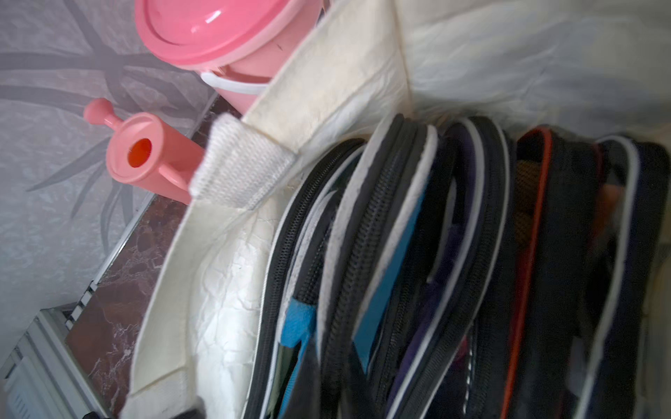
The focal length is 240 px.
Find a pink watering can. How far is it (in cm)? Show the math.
Location: (154, 159)
Edges: (128, 183), (151, 114)
Apparent size = √((151 − 128)² + (183 − 114)²) = 73 px
Real size ≈ 9.1 cm
Depth = focal length × real size ÷ apparent size = 240 × 9.1 ÷ 73 = 29.9 cm
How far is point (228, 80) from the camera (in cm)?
23.3
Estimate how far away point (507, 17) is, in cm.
8.4
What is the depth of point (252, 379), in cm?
14.9
